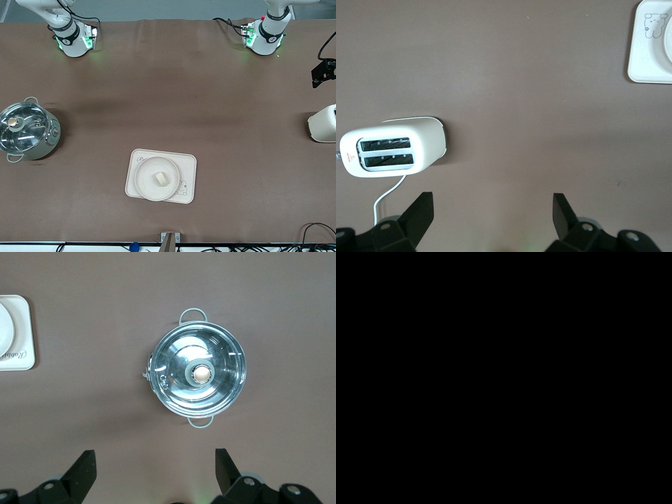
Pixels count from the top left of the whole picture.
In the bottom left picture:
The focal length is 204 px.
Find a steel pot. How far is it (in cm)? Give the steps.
Location: (196, 374)
Endpoints: (168, 408), (228, 331)
Span in the image = √((228 − 168)² + (408 − 331)²) = 98 px
Physical span ≈ 24.1 cm
Distance from the camera = focal length × physical span ÷ span in the image = 204 × 24.1 ÷ 98 = 50.2 cm
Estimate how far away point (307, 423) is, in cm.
67.2
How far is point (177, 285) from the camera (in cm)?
60.4
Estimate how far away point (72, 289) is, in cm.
59.9
